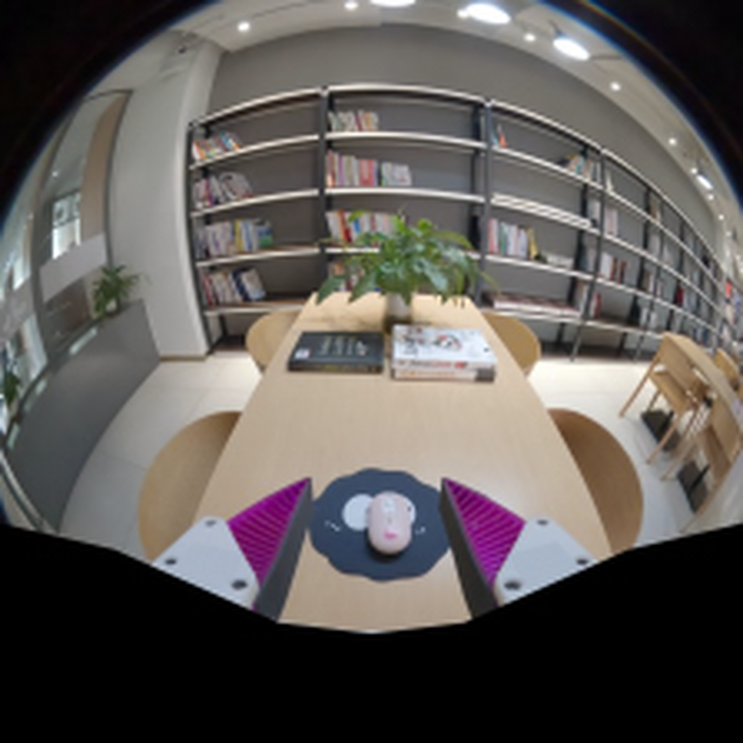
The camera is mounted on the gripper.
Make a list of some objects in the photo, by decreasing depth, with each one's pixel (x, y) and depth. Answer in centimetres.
- wooden chair: [263, 339]; 106.4 cm
- wooden chair: [522, 343]; 102.9 cm
- black book: [343, 353]; 76.9 cm
- white book: [412, 346]; 75.6 cm
- green potted plant: [422, 257]; 70.0 cm
- small wooden table: [495, 439]; 54.5 cm
- wooden chair: [174, 485]; 50.4 cm
- black mouse pad: [336, 529]; 38.5 cm
- pink computer mouse: [389, 515]; 37.7 cm

